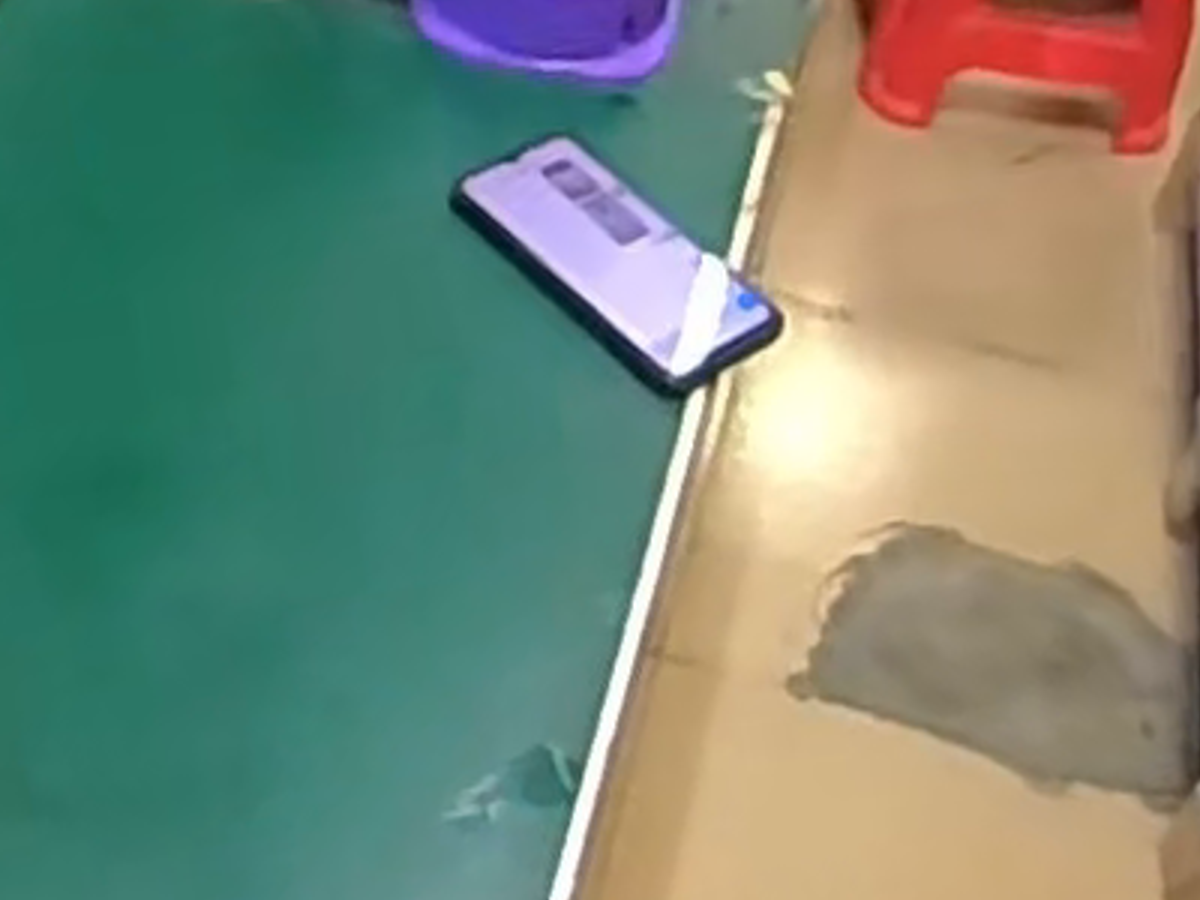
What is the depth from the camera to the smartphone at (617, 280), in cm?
96.2
